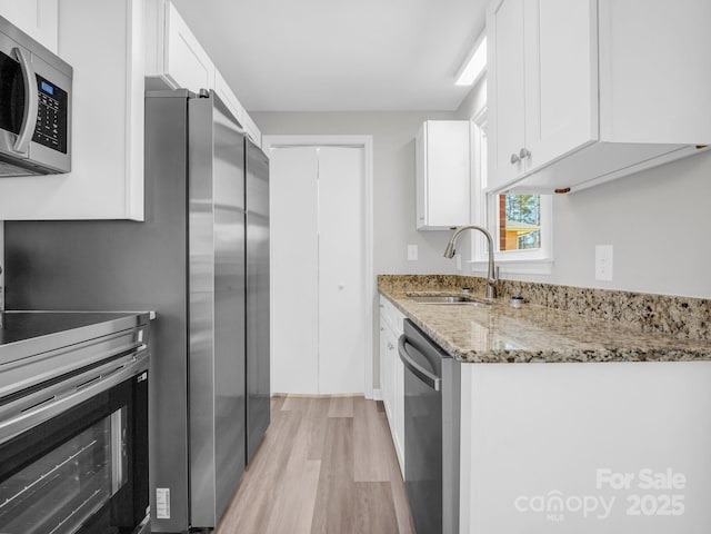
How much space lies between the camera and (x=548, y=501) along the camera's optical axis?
36.8 inches

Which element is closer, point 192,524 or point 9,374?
point 9,374

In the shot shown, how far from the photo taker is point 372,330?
3393 millimetres

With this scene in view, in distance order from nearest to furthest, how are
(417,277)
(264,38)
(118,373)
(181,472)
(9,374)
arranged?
(9,374) < (118,373) < (181,472) < (264,38) < (417,277)

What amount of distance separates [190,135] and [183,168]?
0.13 metres

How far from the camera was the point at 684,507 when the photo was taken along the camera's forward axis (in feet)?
3.09

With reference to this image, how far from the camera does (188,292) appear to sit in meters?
1.56

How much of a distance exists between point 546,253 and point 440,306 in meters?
0.55

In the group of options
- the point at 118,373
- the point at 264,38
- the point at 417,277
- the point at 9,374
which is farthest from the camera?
the point at 417,277

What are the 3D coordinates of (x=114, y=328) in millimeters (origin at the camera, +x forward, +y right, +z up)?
(1269, -725, -186)

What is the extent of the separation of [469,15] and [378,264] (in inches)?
71.7

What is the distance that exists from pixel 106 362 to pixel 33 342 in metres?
0.30

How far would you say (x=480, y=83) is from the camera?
2.79 metres

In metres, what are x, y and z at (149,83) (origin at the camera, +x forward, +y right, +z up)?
(1.68, -0.82, 0.73)

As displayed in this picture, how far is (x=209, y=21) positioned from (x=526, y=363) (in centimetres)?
222

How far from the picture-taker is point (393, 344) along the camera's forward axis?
231 cm

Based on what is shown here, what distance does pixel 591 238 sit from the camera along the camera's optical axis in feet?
5.15

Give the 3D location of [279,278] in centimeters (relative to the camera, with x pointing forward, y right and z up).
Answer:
(343, -62, -10)

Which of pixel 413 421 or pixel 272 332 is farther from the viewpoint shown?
pixel 272 332

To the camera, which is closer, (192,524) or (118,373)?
(118,373)

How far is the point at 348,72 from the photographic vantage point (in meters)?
2.72

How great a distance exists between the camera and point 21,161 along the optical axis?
1.32 meters

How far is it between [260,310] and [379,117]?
1945 mm
